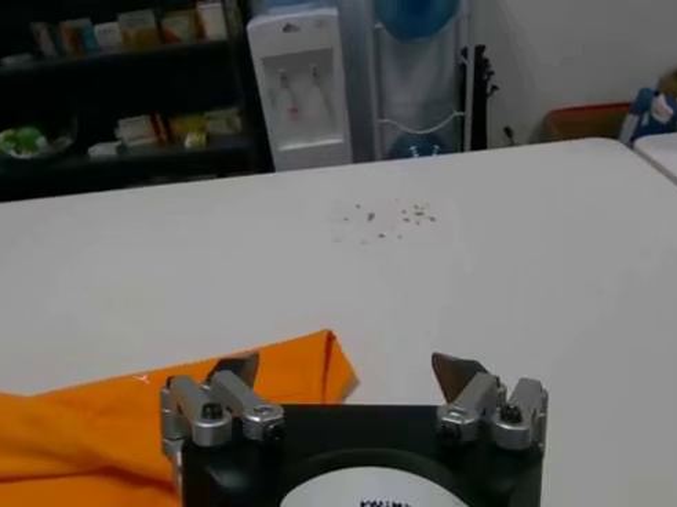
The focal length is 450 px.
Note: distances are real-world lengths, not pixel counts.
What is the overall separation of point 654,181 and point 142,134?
1.85 meters

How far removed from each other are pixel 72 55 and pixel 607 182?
6.246 feet

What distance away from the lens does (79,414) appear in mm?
332

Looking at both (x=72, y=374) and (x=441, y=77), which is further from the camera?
(x=441, y=77)

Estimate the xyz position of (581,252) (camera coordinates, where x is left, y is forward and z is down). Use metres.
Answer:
(-0.226, 0.427, -0.001)

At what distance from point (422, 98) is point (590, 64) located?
2.228 ft

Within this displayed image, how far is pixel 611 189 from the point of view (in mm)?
512

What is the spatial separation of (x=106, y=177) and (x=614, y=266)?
2.13 meters

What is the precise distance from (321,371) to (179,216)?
344mm

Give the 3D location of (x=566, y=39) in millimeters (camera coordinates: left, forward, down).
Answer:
(-895, 1797, -844)

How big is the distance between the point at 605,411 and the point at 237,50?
1.57 meters

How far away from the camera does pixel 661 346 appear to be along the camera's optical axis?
0.33m

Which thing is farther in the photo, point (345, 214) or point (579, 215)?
point (345, 214)

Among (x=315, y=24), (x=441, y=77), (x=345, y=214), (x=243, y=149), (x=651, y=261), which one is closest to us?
(x=651, y=261)

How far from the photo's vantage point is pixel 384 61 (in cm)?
184.6

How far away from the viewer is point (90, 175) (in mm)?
2032

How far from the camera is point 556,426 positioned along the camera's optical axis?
28.8cm

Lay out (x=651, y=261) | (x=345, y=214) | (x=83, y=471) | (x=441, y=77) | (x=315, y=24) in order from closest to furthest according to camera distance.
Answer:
1. (x=83, y=471)
2. (x=651, y=261)
3. (x=345, y=214)
4. (x=315, y=24)
5. (x=441, y=77)

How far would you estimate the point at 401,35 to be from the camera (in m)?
1.46

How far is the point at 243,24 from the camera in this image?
1.67m

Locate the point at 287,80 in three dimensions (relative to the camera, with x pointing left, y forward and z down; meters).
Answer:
(0.175, 1.530, -0.588)

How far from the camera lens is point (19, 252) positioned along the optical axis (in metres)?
0.56
